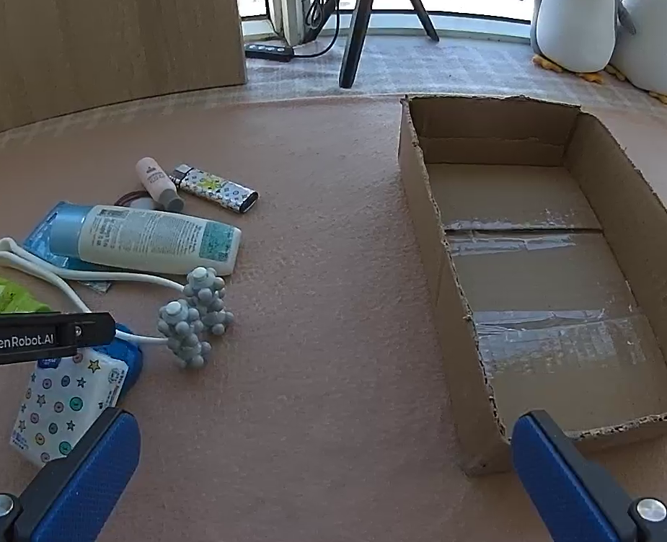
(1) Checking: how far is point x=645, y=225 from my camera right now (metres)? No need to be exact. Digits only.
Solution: 0.26
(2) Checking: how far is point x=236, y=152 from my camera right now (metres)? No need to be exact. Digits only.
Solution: 0.38
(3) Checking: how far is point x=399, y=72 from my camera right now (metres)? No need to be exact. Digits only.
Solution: 0.48
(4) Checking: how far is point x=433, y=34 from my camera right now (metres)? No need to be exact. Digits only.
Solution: 0.52
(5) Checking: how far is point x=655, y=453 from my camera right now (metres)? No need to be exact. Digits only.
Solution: 0.20
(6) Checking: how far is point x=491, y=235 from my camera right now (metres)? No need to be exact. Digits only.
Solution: 0.31
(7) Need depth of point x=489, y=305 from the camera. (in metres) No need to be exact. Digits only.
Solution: 0.27
